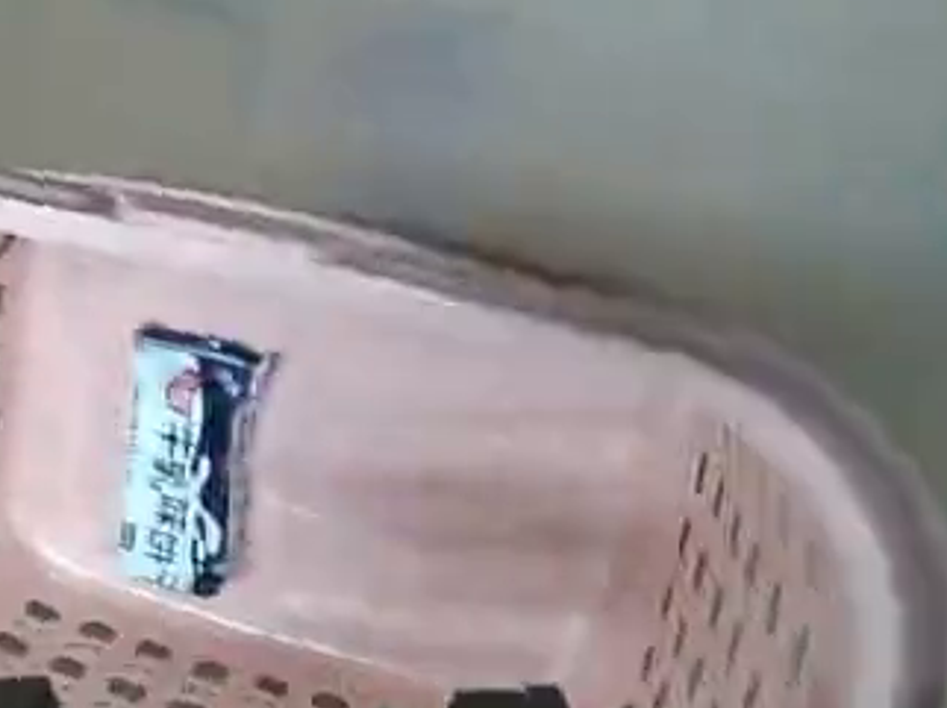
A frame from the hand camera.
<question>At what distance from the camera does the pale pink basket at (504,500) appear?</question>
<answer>38.5 cm</answer>
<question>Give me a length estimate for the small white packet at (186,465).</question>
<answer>9.0 cm</answer>
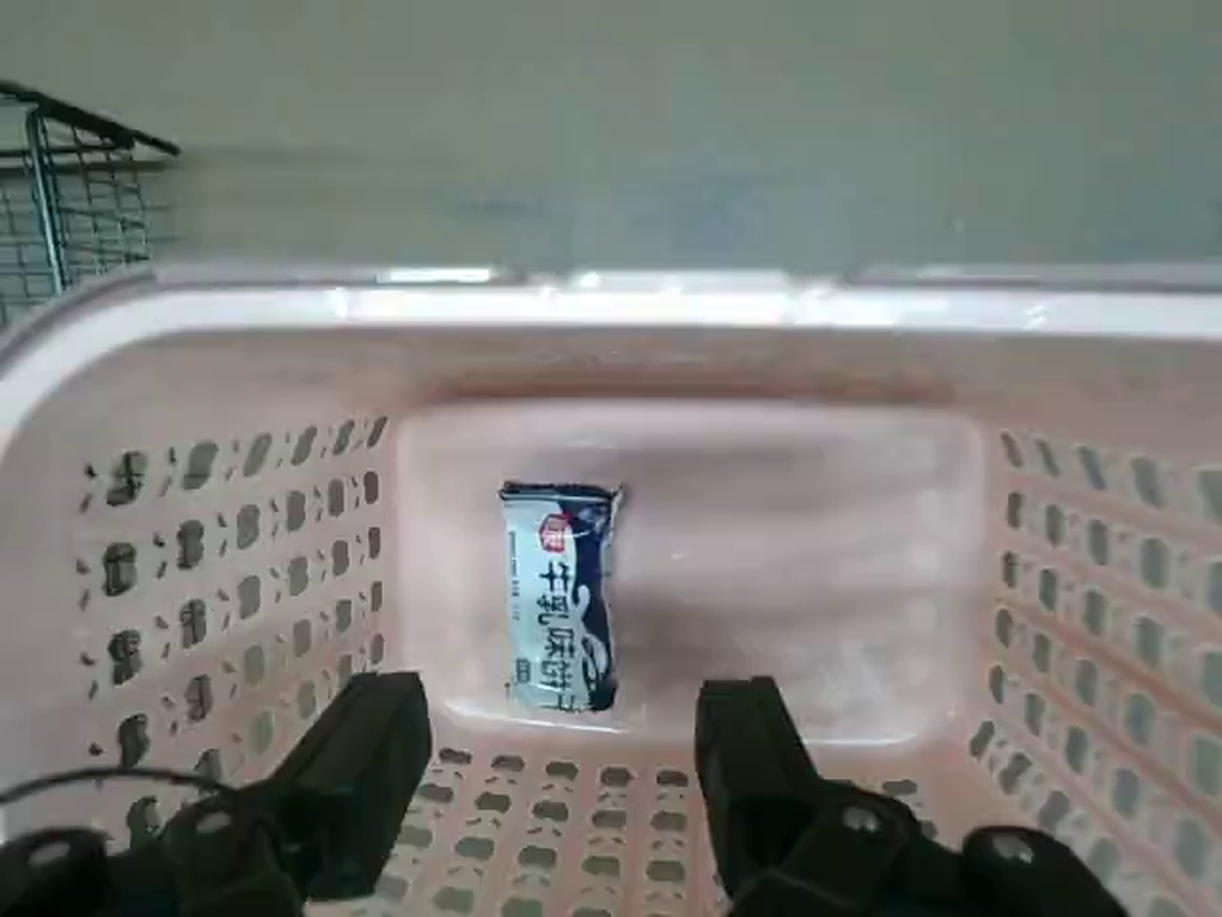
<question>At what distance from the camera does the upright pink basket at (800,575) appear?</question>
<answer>29.6 cm</answer>
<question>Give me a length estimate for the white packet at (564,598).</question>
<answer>8.8 cm</answer>
